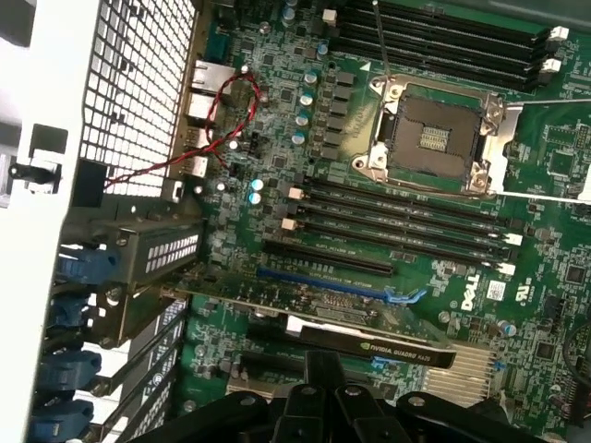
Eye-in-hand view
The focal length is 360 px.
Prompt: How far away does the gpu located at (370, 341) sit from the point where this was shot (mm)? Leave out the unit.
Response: 185

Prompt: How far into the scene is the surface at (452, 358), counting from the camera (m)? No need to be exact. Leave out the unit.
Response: 0.19

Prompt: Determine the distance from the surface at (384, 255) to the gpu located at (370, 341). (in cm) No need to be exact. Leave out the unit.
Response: 8

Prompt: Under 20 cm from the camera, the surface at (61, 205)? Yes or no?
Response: Yes

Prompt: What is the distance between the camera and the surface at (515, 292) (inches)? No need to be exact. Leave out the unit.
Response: 10

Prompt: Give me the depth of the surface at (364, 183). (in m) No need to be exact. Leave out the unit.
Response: 0.25

